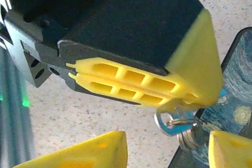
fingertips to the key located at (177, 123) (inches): 0.6
